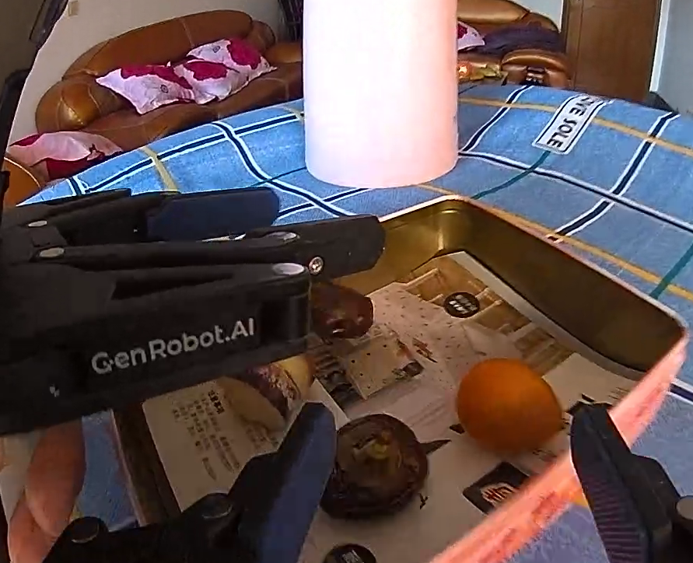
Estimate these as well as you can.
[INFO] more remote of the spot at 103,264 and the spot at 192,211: the spot at 192,211
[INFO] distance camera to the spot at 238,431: 7.5 inches
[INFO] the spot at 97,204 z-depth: 5.8 inches
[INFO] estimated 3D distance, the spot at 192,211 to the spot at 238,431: 3.6 inches
